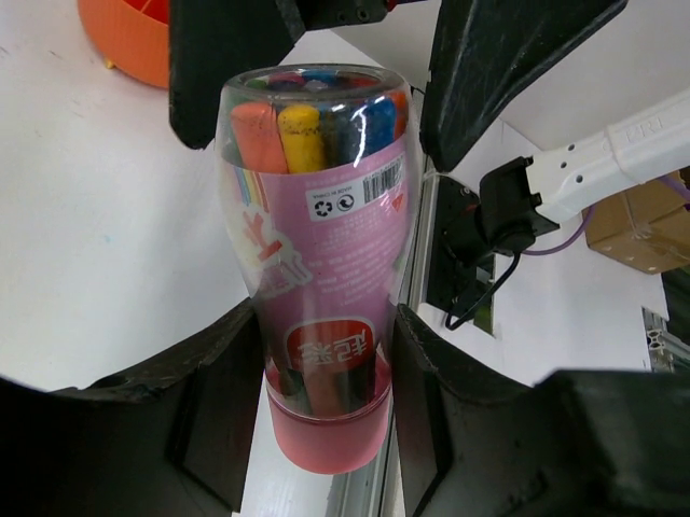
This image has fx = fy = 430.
| point 214,347 depth from viewpoint | 9.8 cm |
| point 197,154–point 47,233 distance | 15.2 cm |
| distance camera to point 466,332 | 52.3 cm |
| depth of point 197,154 | 42.1 cm |
| farther object (point 471,186 | point 390,331) | point 471,186 |
| point 47,233 distance from lens | 33.1 cm |
| distance camera to point 391,374 | 13.9 cm |
